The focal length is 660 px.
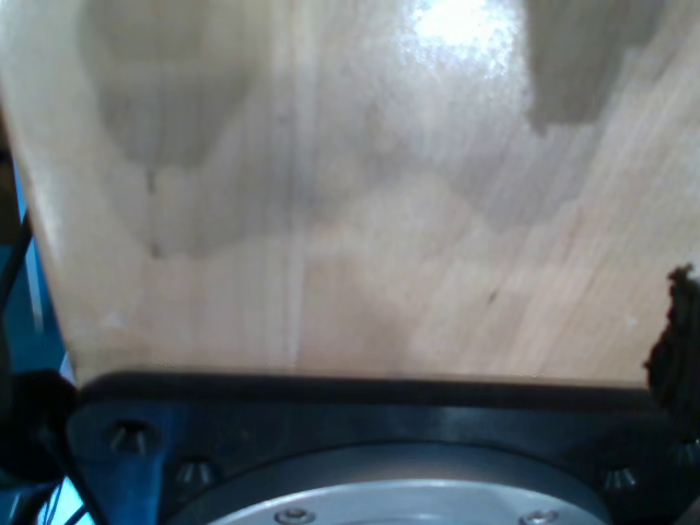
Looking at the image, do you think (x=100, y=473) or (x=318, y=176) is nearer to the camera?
(x=318, y=176)

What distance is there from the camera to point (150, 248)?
113 mm

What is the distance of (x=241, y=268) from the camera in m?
0.117

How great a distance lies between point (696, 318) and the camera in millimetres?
127

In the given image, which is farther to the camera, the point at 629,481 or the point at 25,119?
the point at 629,481

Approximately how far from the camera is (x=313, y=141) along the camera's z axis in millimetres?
101

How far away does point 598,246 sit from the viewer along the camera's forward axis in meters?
0.117

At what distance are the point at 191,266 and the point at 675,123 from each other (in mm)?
81

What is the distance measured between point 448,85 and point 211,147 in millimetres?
36

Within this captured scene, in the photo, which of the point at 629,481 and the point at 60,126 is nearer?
the point at 60,126

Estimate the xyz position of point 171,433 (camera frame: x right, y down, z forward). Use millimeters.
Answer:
(-37, 35, 139)

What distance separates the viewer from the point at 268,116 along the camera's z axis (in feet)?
0.320

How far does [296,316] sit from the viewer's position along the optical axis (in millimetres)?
126

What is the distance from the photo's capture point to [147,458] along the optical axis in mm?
144

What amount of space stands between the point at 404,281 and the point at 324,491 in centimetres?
5.0

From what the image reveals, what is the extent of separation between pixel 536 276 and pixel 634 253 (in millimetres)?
17

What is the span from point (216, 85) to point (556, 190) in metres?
0.056

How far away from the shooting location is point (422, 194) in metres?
0.108

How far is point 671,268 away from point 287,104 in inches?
2.99

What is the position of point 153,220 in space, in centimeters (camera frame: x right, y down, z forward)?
(-3.2, -0.8, 10.9)

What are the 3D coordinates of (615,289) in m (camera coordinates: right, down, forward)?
(0.050, 0.004, 0.125)
